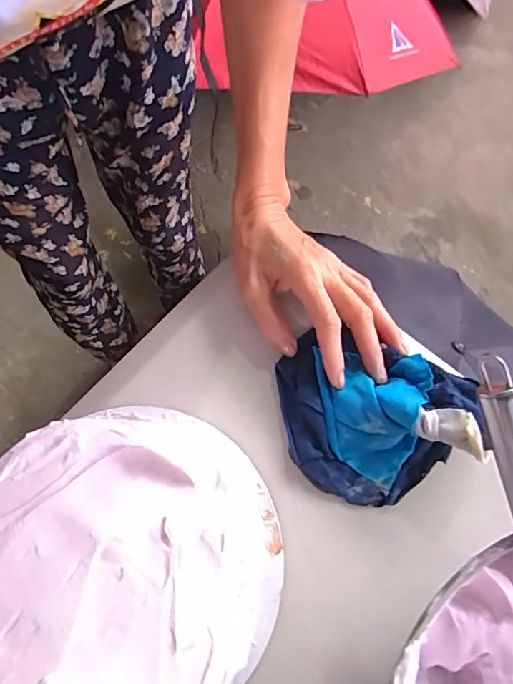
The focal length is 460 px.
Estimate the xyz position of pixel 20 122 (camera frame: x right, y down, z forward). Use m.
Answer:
(-0.224, -0.208, 0.432)

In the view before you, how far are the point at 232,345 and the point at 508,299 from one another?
3.406 feet

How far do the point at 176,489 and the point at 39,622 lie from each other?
81 mm

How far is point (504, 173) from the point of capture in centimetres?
125.3

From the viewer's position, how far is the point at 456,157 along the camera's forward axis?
49.94 inches

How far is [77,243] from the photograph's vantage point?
639mm

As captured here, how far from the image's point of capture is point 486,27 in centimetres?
151.3

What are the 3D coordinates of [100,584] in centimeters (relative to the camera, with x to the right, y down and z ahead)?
(-7.1, 11.0, 20.6)

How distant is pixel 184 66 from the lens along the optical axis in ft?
1.575

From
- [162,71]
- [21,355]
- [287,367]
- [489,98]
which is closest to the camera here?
[287,367]

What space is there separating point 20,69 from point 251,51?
21.0 cm

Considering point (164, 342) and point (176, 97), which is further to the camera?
point (176, 97)

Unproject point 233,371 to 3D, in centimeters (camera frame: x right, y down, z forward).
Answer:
(-1.7, 2.2, 33.1)

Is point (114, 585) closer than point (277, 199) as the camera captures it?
Yes

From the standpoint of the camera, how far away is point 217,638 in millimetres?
201

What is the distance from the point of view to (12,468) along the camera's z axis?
0.746 ft

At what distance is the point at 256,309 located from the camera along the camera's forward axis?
0.323m

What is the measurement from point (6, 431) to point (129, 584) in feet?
3.150

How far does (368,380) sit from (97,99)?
0.384 meters

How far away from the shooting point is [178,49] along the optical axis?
44.8cm

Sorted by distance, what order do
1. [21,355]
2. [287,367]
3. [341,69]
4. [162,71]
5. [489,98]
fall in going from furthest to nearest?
[489,98] > [21,355] > [341,69] > [162,71] > [287,367]

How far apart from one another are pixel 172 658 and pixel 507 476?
0.164 meters

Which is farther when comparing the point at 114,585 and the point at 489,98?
the point at 489,98
